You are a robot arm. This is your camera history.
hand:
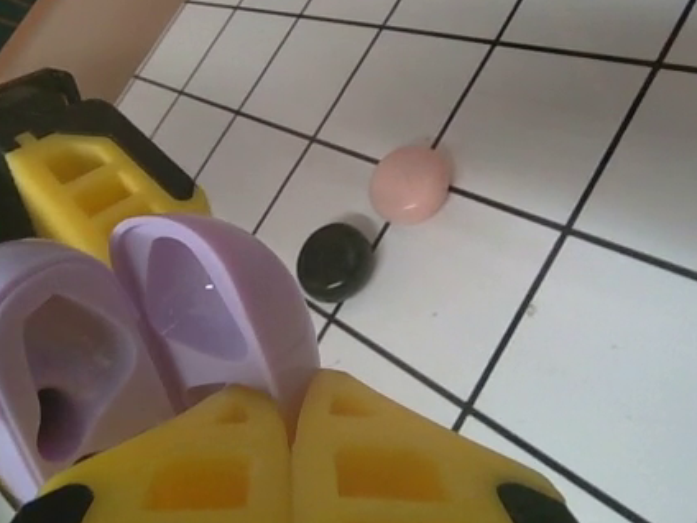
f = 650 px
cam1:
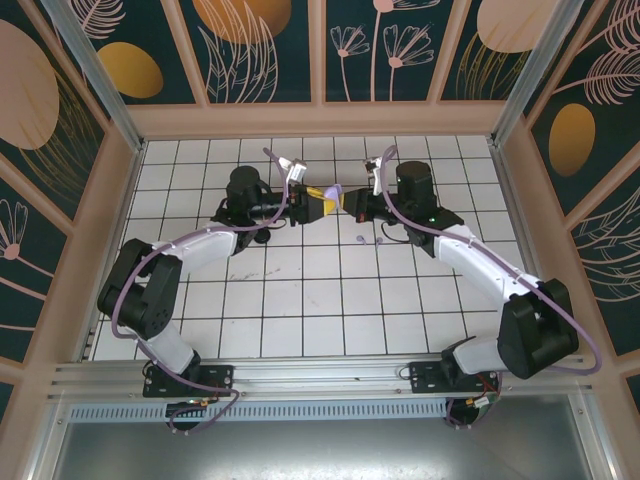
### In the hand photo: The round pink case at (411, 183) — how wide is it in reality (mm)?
49

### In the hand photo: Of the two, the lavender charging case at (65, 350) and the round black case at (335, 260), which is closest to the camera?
lavender charging case

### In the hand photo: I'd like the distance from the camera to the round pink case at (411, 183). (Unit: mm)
373

